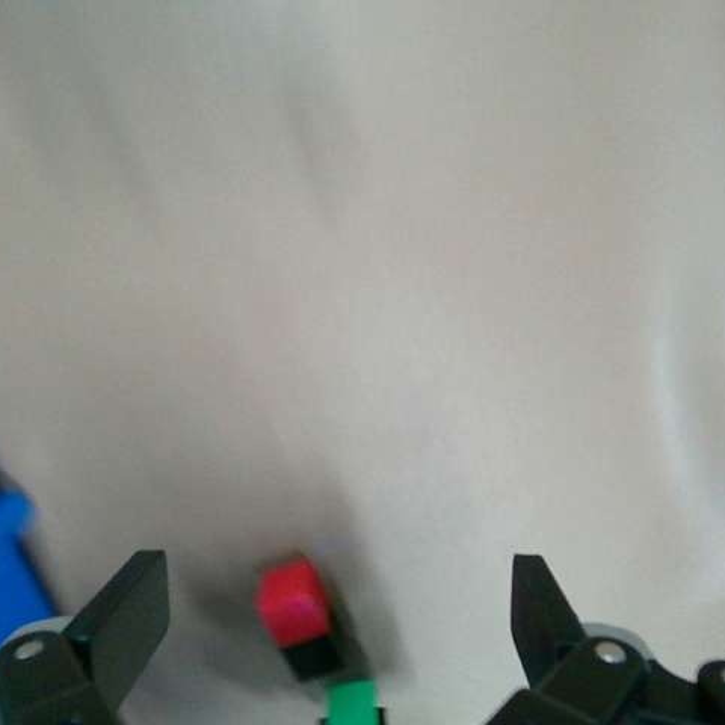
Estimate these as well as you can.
**Question:** Right or left: which way to slide the gripper toward the red cube at (293,598)?
**Answer:** Confirmed: left.

**Question:** Before approaching the black cube at (316,657), how far must I move horizontally and vertically to be lined up?
**Answer:** Needs 3.3 cm left and 15.8 cm down to point at the black cube at (316,657).

**Question:** Straight-line distance, gripper fingertips to the green cube at (352,704)?
**Answer:** I estimate 32.0 cm.

**Question:** Along the direction of approach, how far does the red cube at (293,598) lie ahead of the tips?
**Answer:** That'd be 20.2 cm.

